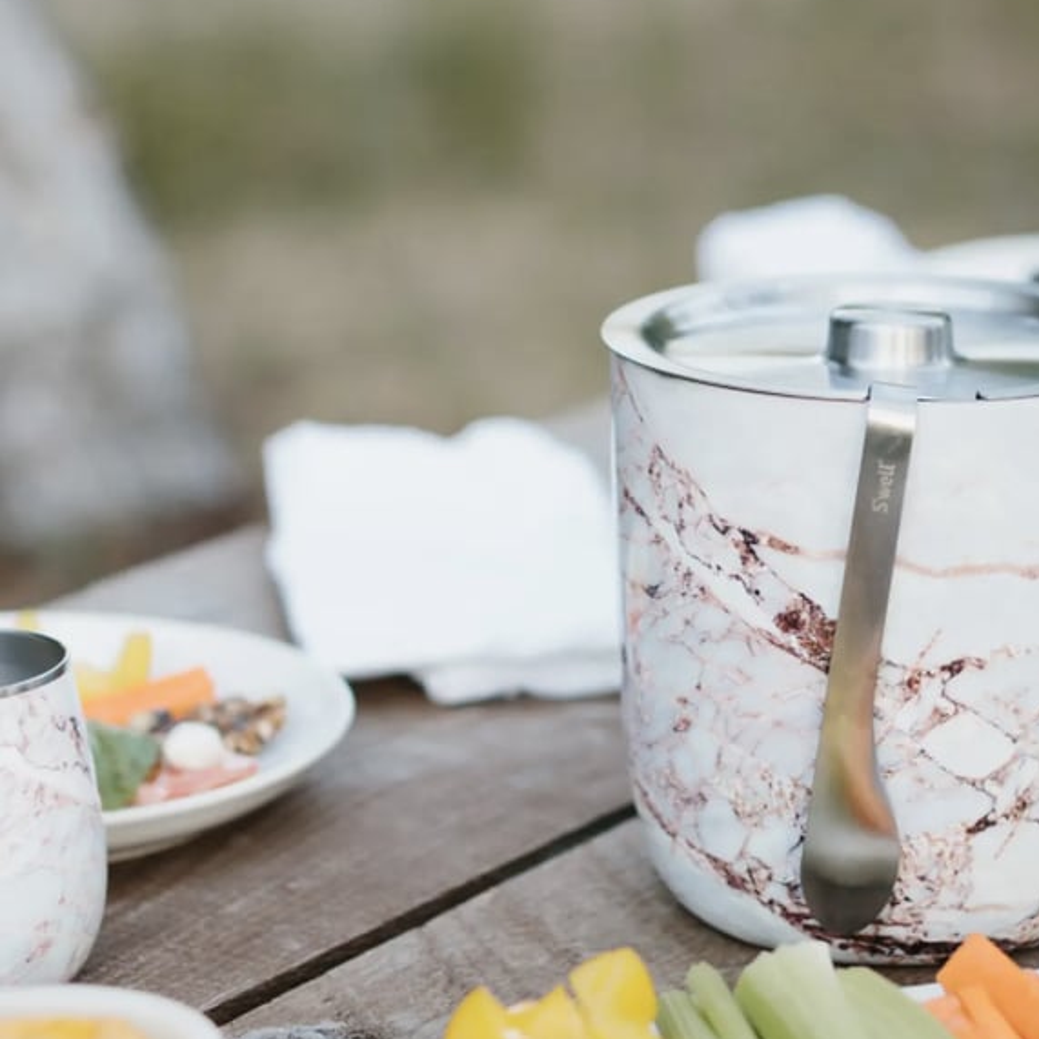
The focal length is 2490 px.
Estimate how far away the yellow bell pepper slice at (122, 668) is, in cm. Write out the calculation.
Endpoints: (80, 697), (152, 646)
Physical size ≈ 3.5 cm
Size in pixels = √((152 - 80)² + (697 - 646)²) = 88 px
Depth = focal length · physical size / size in pixels = 2490 · 3.5 / 88 = 99.0 cm
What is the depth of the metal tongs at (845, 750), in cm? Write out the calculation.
Endpoints: (892, 304), (861, 930)
Physical size ≈ 19.2 cm
Size in pixels = √((892 - 861)² + (930 - 304)²) = 627 px
Depth = focal length · physical size / size in pixels = 2490 · 19.2 / 627 = 76.2 cm
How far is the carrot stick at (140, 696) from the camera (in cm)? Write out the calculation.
Endpoints: (85, 714), (214, 687)
Physical size ≈ 5.2 cm
Size in pixels = √((214 - 85)² + (714 - 687)²) = 132 px
Depth = focal length · physical size / size in pixels = 2490 · 5.2 / 132 = 98.1 cm
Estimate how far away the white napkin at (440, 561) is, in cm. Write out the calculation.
Endpoints: (267, 561), (617, 561)
Physical size ≈ 16.2 cm
Size in pixels = 617 - 267 = 350 px
Depth = focal length · physical size / size in pixels = 2490 · 16.2 / 350 = 115.3 cm
